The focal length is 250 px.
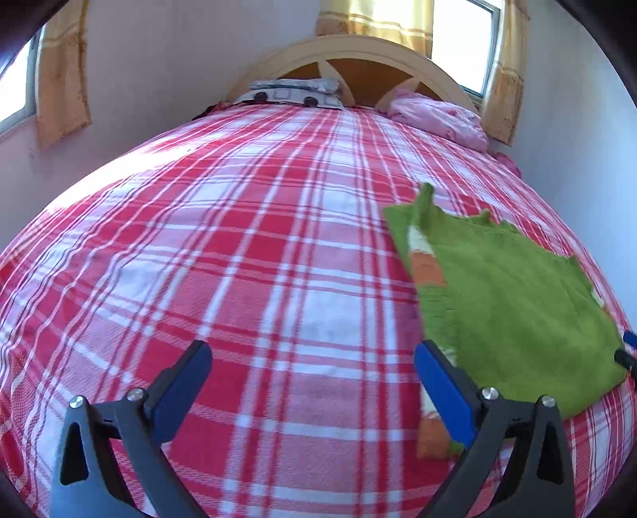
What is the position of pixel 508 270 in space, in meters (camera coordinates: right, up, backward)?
(0.220, 0.001, -0.204)

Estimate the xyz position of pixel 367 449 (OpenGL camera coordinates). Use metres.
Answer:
(0.030, -0.094, -0.102)

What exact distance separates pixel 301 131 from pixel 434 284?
0.573 m

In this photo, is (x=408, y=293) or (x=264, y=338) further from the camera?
(x=408, y=293)

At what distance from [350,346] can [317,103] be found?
4.329 feet

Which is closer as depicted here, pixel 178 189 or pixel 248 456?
pixel 248 456

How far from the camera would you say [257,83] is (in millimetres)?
1056

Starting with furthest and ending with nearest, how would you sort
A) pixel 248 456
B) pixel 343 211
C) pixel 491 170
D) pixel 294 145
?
pixel 491 170 → pixel 294 145 → pixel 343 211 → pixel 248 456

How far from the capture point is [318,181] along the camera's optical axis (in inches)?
12.32

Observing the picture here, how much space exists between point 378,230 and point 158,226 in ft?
0.783

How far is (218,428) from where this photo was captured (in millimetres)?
103

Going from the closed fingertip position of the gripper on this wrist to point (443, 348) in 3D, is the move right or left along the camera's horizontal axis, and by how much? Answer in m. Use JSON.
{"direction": "right", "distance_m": 0.079}

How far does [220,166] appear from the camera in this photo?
34.1cm

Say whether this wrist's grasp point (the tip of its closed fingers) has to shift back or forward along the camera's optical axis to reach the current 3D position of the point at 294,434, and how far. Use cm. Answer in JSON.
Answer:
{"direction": "back", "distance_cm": 2.4}

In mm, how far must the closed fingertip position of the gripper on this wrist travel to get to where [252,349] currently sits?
39

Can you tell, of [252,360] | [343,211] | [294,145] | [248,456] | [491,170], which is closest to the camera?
[248,456]

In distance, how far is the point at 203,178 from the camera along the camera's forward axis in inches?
12.22

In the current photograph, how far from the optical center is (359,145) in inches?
20.25

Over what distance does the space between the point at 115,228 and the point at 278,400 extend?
0.265 meters

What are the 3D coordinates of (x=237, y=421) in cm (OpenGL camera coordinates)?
(-3.9, -8.0, -10.8)

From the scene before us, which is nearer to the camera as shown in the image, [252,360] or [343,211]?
[252,360]

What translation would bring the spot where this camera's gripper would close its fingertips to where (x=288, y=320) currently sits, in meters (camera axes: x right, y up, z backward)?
(-0.015, 0.003, -0.030)

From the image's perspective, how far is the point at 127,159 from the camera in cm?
39.7

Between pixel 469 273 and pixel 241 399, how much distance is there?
202 mm

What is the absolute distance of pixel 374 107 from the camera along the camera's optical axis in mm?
1296

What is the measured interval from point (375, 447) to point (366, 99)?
1.721 m

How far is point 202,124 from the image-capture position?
62.8 cm
